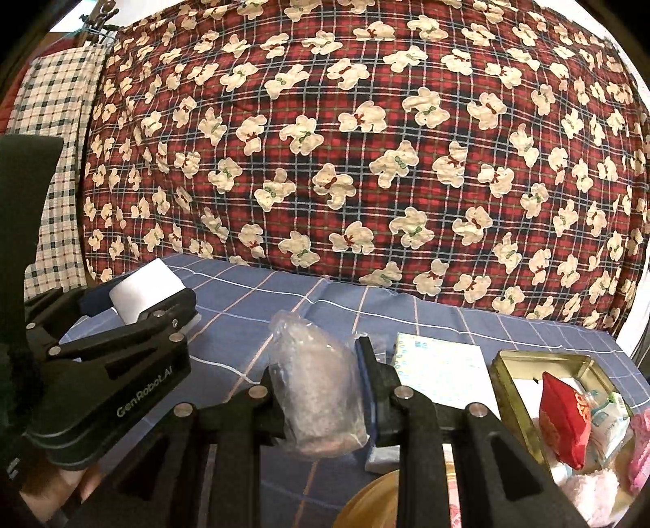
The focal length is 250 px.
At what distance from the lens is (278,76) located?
0.327 m

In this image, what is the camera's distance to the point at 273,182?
0.407 m

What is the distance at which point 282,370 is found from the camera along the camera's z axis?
0.081 metres

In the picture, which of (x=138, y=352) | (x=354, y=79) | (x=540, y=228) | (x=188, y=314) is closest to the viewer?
(x=138, y=352)

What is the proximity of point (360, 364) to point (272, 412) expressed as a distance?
0.133 ft

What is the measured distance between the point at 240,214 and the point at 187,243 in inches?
7.74

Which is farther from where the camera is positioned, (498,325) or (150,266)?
(498,325)

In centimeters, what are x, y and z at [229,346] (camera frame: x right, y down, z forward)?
(-11.0, 7.4, 25.5)

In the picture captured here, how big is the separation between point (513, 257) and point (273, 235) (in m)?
0.461

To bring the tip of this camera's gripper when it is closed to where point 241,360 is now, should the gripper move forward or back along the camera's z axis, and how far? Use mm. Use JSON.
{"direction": "forward", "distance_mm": 109}

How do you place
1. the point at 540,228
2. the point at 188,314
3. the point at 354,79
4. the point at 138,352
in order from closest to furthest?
the point at 138,352, the point at 188,314, the point at 354,79, the point at 540,228

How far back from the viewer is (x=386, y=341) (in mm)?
305

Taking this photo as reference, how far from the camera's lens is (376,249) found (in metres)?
0.420

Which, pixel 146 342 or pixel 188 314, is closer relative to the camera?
pixel 146 342

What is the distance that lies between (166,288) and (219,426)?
0.122 metres

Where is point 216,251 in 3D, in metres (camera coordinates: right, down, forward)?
(-0.248, -0.063, 0.514)

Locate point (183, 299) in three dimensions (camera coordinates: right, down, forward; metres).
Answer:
(-0.091, 0.012, 0.138)

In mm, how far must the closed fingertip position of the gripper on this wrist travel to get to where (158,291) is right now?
124

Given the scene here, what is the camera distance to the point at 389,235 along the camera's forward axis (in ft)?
1.329

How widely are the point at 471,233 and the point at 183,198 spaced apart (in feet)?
1.914

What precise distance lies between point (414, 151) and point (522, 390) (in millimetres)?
353

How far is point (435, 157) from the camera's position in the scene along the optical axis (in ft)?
1.103

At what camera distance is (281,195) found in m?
0.412

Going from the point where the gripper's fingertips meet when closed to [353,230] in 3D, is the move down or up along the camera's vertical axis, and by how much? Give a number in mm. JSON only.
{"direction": "up", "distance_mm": 119}

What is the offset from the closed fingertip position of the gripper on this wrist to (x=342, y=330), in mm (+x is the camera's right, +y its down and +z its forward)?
(17, 30, 190)

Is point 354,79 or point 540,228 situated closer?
point 354,79

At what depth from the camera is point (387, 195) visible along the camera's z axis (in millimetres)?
379
